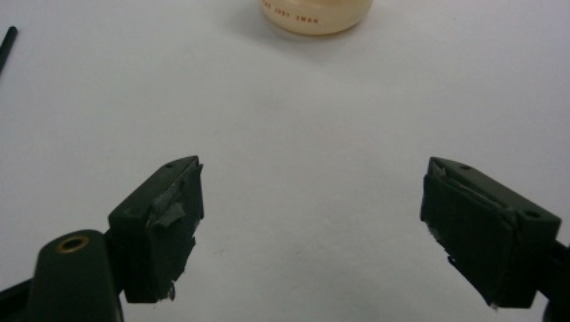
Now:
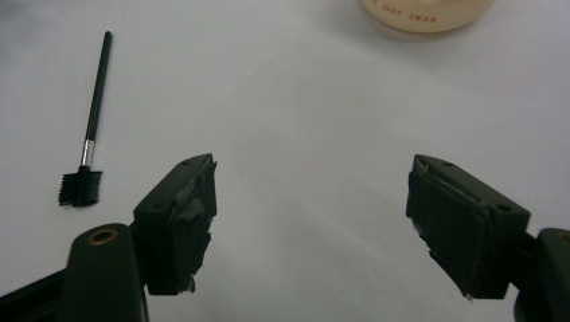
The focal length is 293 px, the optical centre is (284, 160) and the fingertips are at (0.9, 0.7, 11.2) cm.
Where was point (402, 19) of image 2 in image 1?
[293, 21]
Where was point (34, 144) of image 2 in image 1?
out of view
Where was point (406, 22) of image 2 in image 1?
[299, 24]
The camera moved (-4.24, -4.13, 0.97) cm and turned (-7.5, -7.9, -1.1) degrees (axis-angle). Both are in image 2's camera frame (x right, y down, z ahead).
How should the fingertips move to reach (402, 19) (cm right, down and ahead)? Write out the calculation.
In image 1: (293, 21)
Lens distortion: small
With the camera's turn undone = (293, 21) rotated by (7.5, 7.9, 1.1) degrees = (340, -31)
Shift in x = 340 - 402 = -62 px
Pixels from centre = 340 - 284 = 56 px
Depth = (focal length · move right - pixels from centre · move ahead) / shift = (293 · (-4.24) - 56 · 0.97) / (-62) = (-1242.32 - 54.32) / (-62) = -1296.64 / (-62) = 20.9 cm
Right of the camera ≈ 8.5 cm
Down from the camera ≈ -10.1 cm
From the fingertips = (right, down, depth) - fingertips = (8.5, -10.1, 20.9) - (0.9, 0.7, 11.2) = (7.6, -10.8, 9.7) cm
If I closed now, would that point be between the fingertips? no
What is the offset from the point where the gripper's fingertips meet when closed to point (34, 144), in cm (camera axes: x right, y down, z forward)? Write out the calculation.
In image 1: out of view, so can't triangulate
Estimated depth ≈ 22.3 cm
Right of the camera ≈ -19.2 cm
Down from the camera ≈ -1.3 cm
From the fingertips = (right, down, depth) - fingertips = (-19.2, -1.3, 22.3) - (0.9, 0.7, 11.2) = (-20.1, -2.0, 11.1) cm
If I closed now, would that point be between the fingertips? no
